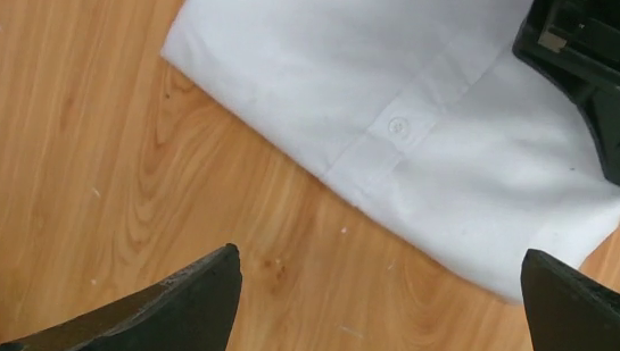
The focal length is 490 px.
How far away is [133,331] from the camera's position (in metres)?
0.088

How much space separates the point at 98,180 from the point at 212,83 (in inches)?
4.49

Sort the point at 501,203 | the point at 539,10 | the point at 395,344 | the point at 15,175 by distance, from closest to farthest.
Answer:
the point at 539,10, the point at 501,203, the point at 395,344, the point at 15,175

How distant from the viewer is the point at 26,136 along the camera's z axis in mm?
371

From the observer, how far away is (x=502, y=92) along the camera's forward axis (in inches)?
11.33

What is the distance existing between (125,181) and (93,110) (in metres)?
0.052

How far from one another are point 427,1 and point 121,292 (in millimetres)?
288

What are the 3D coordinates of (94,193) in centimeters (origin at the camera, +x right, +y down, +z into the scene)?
(-14.7, 1.3, 36.5)

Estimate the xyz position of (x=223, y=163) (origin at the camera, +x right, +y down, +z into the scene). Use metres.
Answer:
(-0.057, -0.008, 0.344)

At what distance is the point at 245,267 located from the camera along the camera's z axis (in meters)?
0.347

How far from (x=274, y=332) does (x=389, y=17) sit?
0.737 ft

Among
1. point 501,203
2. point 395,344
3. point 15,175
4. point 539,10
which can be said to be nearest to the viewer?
point 539,10

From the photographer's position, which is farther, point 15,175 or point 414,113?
point 15,175

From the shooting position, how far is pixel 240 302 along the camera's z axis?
0.350m

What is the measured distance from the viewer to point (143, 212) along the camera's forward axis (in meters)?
0.359

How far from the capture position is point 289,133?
1.023ft

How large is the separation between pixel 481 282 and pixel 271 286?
0.143 metres

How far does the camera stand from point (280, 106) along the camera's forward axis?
312 millimetres

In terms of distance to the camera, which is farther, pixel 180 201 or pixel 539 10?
pixel 180 201

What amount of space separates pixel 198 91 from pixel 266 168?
0.068 meters

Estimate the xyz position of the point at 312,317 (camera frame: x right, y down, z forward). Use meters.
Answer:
(0.002, 0.099, 0.340)

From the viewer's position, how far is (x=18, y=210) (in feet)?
1.239
